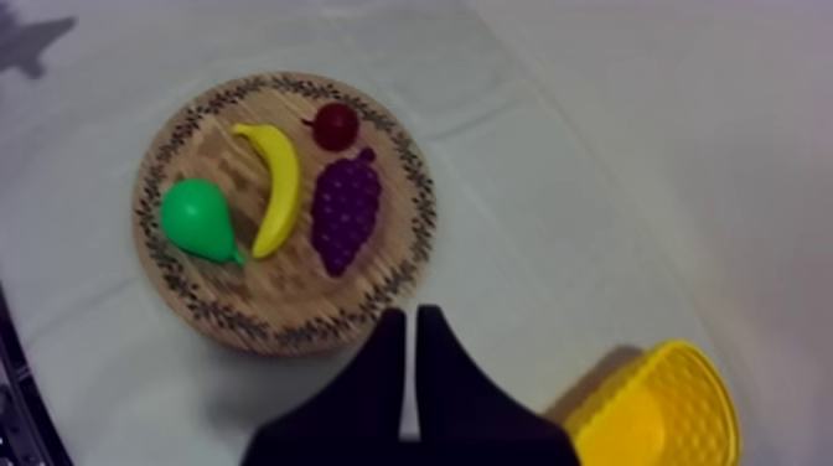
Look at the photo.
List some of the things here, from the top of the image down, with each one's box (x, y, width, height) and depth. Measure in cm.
round wooden board: [133, 73, 303, 281], 41.9 cm
red toy cherry: [304, 103, 55, 48], 46.4 cm
yellow toy banana: [232, 124, 69, 135], 44.3 cm
purple toy grapes: [311, 147, 71, 131], 42.7 cm
green toy pear: [161, 178, 83, 86], 37.3 cm
yellow plastic basket: [565, 341, 175, 125], 48.0 cm

